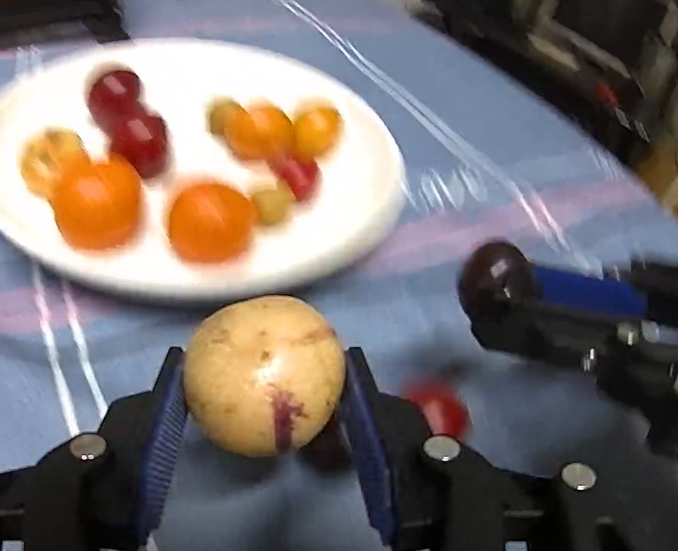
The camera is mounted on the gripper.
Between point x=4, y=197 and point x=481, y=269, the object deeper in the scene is point x=4, y=197.
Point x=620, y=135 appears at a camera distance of 101.1 cm.
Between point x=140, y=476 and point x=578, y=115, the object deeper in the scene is point x=578, y=115.
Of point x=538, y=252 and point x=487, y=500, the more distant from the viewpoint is point x=538, y=252.
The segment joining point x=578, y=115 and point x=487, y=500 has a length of 114.8 cm.
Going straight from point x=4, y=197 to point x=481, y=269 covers 22.2 cm.
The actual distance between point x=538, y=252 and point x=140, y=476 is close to 28.3 cm.
